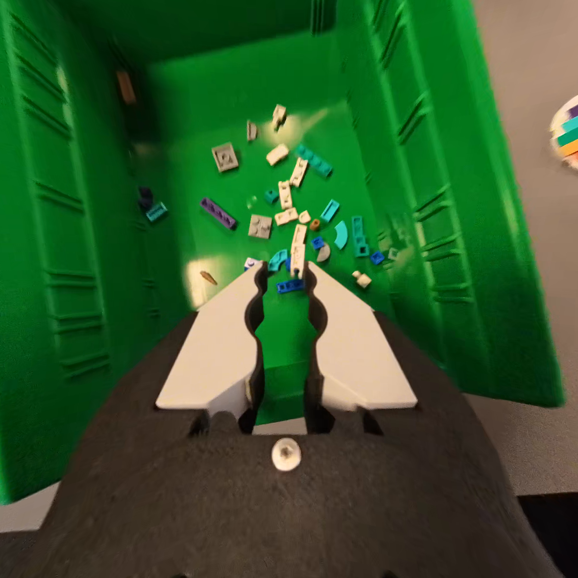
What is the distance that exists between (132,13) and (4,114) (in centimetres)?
12.2

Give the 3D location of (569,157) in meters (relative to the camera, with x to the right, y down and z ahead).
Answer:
(0.214, -0.100, 0.185)

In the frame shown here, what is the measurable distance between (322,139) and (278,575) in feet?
0.747

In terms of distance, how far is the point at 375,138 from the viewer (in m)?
0.165

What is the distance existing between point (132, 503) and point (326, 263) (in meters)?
0.168

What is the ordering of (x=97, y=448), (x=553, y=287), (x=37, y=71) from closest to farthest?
1. (x=97, y=448)
2. (x=37, y=71)
3. (x=553, y=287)

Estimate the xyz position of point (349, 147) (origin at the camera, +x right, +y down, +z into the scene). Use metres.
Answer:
(0.048, -0.112, 0.192)

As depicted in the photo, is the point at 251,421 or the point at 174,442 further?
the point at 251,421

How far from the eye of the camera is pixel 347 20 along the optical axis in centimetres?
17.2

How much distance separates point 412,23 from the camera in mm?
116

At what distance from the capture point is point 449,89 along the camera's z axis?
104 mm

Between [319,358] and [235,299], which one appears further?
[235,299]

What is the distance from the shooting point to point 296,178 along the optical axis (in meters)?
0.190

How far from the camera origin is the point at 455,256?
0.117 m

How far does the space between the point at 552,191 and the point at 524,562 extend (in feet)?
0.829

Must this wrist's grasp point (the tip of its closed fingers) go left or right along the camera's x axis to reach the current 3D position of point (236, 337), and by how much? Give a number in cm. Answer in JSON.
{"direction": "left", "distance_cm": 1.8}

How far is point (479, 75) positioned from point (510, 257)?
70 millimetres

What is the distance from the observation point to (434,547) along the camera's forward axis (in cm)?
3.9

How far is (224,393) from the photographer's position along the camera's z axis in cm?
6.6

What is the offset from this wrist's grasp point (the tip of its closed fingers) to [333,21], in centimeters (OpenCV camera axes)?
(3.5, -19.5, 3.9)

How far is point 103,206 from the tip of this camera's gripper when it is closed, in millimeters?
129

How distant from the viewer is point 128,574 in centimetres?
3.7

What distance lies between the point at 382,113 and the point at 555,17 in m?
0.190

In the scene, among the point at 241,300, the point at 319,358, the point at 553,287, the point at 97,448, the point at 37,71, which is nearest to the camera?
the point at 97,448

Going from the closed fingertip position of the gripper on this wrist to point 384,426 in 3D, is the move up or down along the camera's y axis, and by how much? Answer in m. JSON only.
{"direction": "down", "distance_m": 0.049}

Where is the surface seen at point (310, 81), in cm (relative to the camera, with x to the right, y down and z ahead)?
(1.7, -16.7, 19.5)

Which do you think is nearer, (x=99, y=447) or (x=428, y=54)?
(x=99, y=447)
